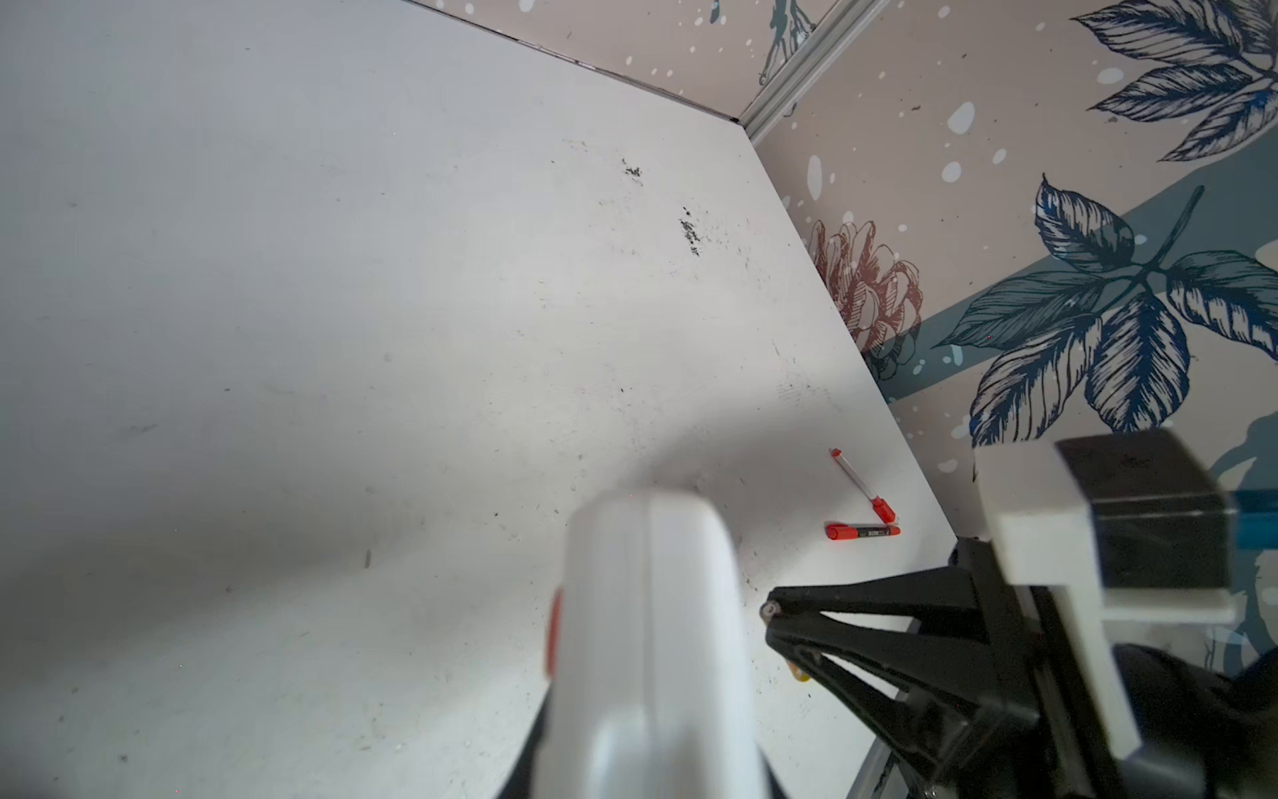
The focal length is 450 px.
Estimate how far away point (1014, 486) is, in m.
0.13
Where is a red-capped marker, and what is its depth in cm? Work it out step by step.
Pixel: (880, 506)
Endpoints: (833, 449), (893, 522)
Apparent size = √((893 - 833)² + (522 - 449)²) = 94 px
Real size ≈ 10.7 cm
Distance = focal length × real size / apparent size = 450 × 10.7 / 94 = 51.2 cm
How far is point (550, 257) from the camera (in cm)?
37.9
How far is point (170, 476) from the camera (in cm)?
19.4
